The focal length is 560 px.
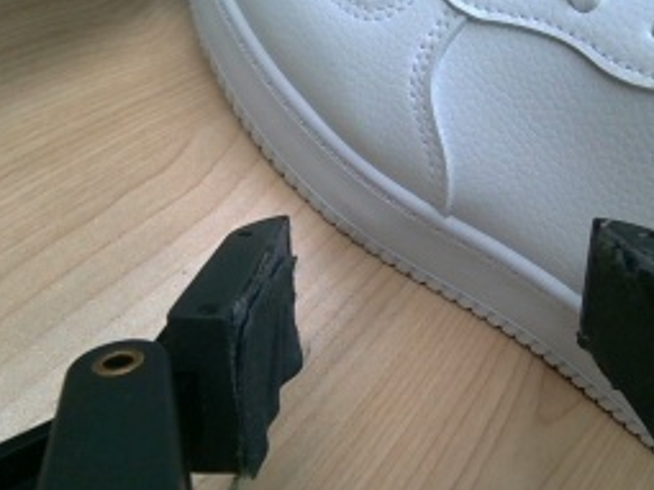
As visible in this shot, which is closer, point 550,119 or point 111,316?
point 550,119

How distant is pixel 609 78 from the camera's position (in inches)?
4.23

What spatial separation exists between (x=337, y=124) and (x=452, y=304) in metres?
0.062

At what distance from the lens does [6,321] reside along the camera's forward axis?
0.139 meters

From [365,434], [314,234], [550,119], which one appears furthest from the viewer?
[314,234]

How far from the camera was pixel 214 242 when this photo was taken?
15.7 cm

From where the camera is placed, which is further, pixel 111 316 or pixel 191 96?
pixel 191 96

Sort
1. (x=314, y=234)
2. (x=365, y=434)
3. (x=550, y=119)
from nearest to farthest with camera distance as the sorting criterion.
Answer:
(x=550, y=119)
(x=365, y=434)
(x=314, y=234)

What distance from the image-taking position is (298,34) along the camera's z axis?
0.142 m

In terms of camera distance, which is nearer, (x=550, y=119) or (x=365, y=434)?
(x=550, y=119)

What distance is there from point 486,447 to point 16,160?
5.79 inches

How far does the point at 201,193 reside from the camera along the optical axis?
0.534 feet

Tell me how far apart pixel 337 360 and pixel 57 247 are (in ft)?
0.253

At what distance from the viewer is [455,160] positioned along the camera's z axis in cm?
13.0

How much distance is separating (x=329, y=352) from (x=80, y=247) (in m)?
0.070

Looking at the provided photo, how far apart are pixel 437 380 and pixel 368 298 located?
0.030 metres

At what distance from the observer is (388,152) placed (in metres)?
0.137

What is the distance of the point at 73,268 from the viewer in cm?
14.7

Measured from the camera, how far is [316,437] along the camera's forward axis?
138 millimetres

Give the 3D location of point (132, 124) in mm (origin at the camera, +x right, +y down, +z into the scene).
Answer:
(-56, -35, 169)

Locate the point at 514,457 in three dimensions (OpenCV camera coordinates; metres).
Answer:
(0.050, 0.057, 0.145)

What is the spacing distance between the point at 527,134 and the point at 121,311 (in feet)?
0.349

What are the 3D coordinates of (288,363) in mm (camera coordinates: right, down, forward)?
(-7, 21, 100)
